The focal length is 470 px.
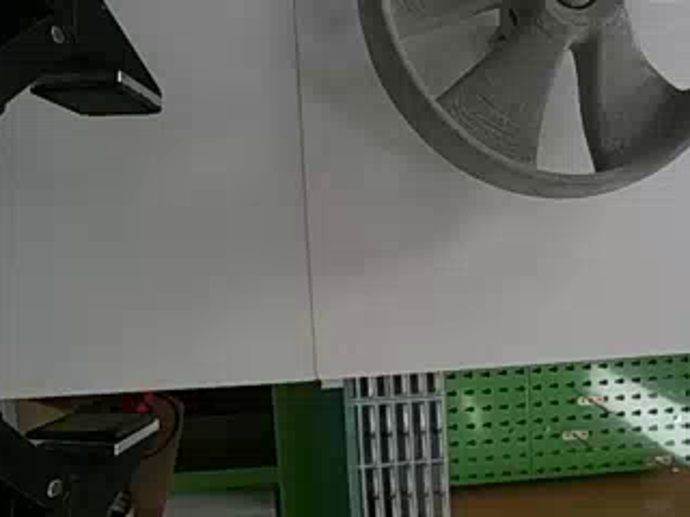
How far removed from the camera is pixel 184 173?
1.362ft

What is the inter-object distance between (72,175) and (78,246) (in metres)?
0.06

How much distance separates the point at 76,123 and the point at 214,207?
0.451ft

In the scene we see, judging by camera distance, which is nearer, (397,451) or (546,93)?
(546,93)

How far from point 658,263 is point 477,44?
0.26m

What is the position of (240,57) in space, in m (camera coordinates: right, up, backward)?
(-0.090, 0.175, -0.411)

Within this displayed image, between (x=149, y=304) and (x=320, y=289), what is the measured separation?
150 mm

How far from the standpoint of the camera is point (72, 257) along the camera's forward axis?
0.42 m

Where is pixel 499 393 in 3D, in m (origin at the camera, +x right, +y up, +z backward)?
(0.437, -0.382, -1.288)

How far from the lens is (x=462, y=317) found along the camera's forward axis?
417 mm

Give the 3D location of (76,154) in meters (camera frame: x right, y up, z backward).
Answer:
(-0.231, 0.090, -0.416)

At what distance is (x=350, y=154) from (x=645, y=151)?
0.23m

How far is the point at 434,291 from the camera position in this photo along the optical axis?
1.365 feet

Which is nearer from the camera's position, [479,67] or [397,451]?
[479,67]

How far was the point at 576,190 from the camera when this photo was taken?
306mm

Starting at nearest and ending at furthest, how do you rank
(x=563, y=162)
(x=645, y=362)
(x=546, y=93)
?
(x=546, y=93) → (x=563, y=162) → (x=645, y=362)

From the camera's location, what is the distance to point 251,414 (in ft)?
3.63

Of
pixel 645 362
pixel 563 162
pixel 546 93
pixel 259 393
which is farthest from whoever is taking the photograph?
pixel 645 362

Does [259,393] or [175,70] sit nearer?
[175,70]

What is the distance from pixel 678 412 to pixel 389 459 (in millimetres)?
883

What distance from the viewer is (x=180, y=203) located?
1.367ft

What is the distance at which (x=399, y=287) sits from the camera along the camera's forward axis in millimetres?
416

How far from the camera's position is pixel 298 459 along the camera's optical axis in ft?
1.82
